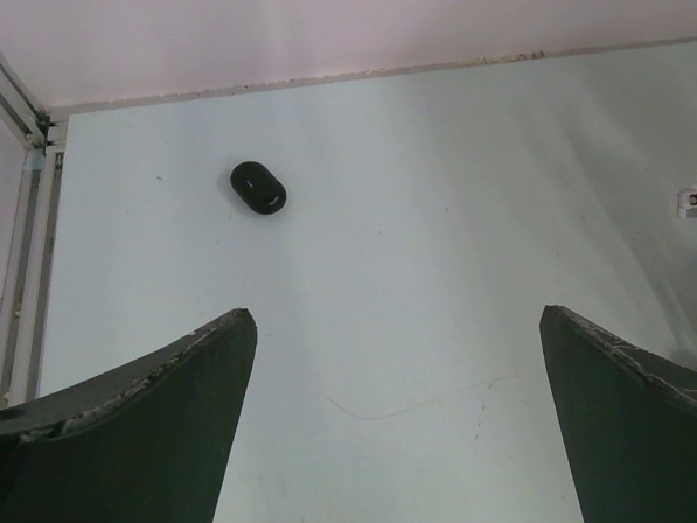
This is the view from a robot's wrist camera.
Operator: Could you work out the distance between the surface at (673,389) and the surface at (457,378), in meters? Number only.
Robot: 0.359
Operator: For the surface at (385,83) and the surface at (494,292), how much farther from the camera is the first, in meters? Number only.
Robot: 0.144
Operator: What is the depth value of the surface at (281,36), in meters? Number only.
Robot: 0.577
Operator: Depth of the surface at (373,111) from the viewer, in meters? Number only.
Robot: 0.586
